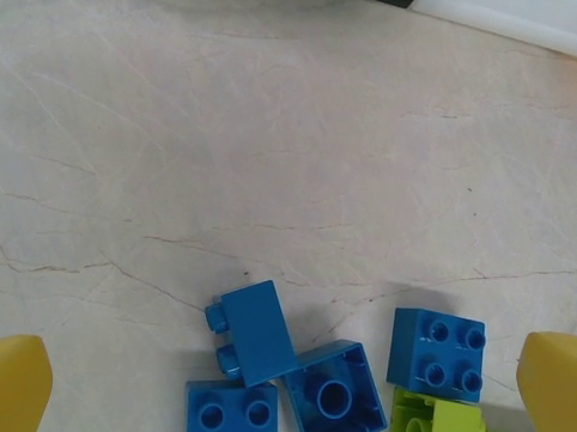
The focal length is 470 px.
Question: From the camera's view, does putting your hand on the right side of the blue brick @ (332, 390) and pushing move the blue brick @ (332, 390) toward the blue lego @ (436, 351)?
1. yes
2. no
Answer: 2. no

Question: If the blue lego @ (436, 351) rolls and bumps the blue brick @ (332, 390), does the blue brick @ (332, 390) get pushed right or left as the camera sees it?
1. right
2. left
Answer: 2. left

